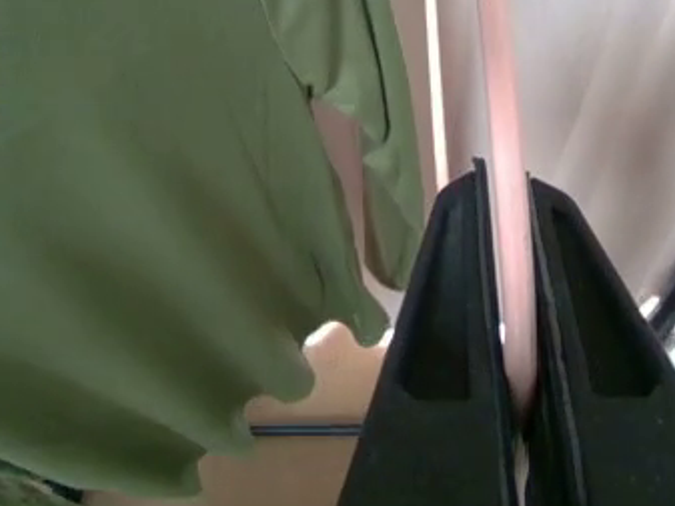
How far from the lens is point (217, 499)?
1.022 metres

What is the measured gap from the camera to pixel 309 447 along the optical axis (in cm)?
103.2

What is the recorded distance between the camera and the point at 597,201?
2.479 ft

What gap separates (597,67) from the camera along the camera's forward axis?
557 millimetres

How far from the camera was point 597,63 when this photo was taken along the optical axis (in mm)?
555

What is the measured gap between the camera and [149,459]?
0.554 metres

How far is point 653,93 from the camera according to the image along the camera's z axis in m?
0.579

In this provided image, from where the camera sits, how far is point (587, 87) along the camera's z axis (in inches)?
22.97
